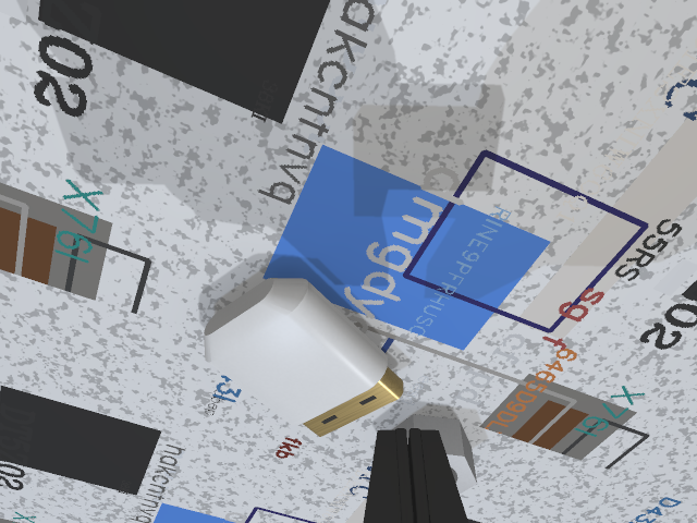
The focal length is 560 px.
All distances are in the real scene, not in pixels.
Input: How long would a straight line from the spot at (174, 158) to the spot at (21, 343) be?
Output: Close to 0.082 m.
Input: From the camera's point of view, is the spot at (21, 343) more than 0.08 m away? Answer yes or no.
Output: yes
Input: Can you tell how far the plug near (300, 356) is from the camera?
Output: The plug near (300, 356) sits about 0.144 m away.
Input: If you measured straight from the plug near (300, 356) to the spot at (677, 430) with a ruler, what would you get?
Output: roughly 0.124 m
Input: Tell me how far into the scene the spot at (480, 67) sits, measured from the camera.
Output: Estimated at 0.112 m.
